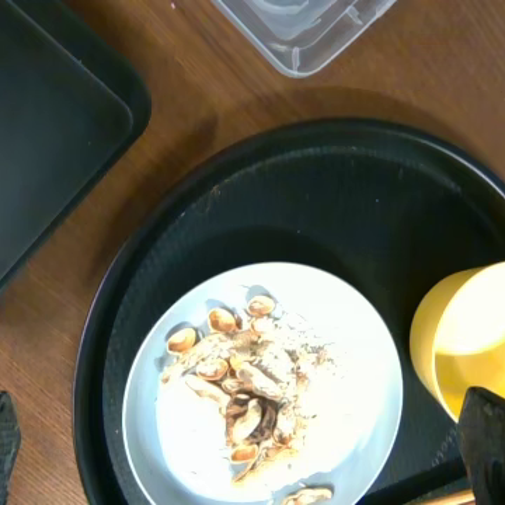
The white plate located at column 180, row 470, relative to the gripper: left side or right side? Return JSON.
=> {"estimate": "left"}
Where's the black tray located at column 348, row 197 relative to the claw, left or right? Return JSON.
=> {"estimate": "right"}
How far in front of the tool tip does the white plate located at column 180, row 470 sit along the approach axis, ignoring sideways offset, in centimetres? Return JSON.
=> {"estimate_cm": 13.4}
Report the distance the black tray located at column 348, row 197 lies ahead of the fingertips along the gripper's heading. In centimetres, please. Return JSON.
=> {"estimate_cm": 23.2}
